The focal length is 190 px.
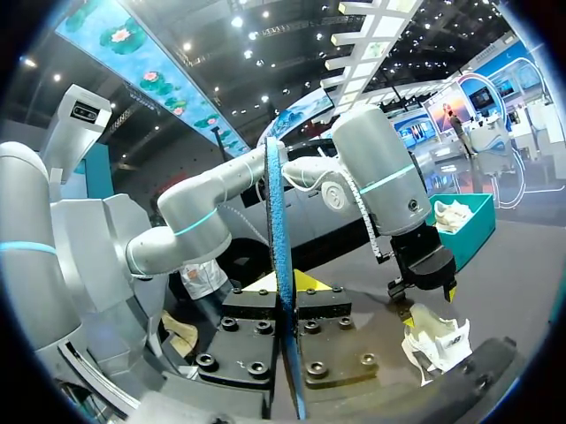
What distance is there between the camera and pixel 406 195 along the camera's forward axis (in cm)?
20.7

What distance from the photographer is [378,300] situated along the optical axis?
0.496 meters

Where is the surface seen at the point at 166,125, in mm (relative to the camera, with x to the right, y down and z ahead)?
(-3848, -2491, 4735)

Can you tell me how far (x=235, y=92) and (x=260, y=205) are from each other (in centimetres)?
437.4

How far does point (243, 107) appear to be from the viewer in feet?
18.540

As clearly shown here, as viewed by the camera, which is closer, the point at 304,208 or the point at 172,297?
the point at 304,208

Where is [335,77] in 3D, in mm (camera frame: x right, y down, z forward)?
(1771, -4600, 5541)

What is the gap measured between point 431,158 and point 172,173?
28.586ft

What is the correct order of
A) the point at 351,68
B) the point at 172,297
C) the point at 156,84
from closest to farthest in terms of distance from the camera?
the point at 172,297, the point at 156,84, the point at 351,68

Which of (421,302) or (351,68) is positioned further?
(351,68)

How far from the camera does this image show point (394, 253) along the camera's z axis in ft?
0.817

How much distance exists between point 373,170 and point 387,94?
321.99 inches

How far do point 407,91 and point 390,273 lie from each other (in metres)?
8.479

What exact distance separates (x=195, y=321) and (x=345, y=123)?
2.903 metres

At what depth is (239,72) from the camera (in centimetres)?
434.8

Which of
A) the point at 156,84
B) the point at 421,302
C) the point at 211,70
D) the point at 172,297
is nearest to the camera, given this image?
the point at 421,302

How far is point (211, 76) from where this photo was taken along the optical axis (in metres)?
4.057

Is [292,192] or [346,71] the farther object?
[346,71]

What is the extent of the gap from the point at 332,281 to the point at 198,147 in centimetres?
610.3

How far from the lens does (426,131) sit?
5.270 m

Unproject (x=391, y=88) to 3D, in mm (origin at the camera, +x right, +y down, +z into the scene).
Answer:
(4290, -4723, 5761)

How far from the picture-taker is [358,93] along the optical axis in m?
6.016

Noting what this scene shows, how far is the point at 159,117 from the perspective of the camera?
4304 millimetres
